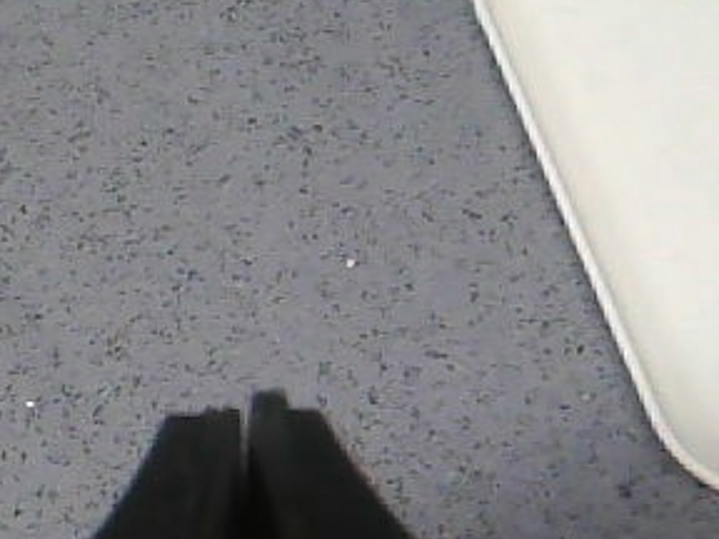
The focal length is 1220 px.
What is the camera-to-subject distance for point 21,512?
1.241ft

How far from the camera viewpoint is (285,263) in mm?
403

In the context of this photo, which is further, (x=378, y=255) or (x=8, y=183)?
(x=8, y=183)

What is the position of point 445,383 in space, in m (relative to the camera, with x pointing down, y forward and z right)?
(0.034, 0.376, 0.026)

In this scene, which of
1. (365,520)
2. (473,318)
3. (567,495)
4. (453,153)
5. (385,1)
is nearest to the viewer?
(365,520)

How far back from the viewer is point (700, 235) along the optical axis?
0.38 meters

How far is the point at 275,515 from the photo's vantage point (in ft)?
0.32

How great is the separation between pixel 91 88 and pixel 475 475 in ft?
0.67

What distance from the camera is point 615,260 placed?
381mm

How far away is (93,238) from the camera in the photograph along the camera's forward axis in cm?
41.9

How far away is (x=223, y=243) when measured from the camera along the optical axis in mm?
410

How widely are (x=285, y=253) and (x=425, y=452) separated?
0.08 metres

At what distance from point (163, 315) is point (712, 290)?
0.559 feet

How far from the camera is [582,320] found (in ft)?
1.24

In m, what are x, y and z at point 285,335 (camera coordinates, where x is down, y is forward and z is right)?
(0.021, 0.392, -0.024)

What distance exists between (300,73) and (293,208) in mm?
55

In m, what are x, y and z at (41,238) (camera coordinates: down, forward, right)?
(-0.011, 0.422, -0.112)

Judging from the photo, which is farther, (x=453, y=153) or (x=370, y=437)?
(x=453, y=153)

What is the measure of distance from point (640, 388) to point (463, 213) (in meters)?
0.08

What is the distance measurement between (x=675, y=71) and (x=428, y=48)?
0.269 feet

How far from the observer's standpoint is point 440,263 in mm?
394

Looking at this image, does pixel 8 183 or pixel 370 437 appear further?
pixel 8 183

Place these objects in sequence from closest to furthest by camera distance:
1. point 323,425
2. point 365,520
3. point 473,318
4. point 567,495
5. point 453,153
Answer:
point 365,520, point 323,425, point 567,495, point 473,318, point 453,153
